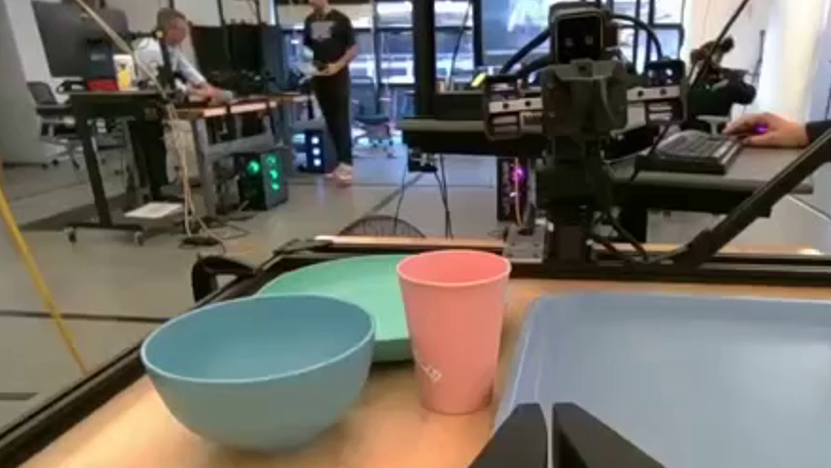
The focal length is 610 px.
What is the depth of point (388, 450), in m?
0.425
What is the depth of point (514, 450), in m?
0.085
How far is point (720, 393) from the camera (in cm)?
49.8
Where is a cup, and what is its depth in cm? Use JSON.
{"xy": [465, 359], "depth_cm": 44.8}
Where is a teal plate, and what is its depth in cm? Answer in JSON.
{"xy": [356, 280], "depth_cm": 68.9}
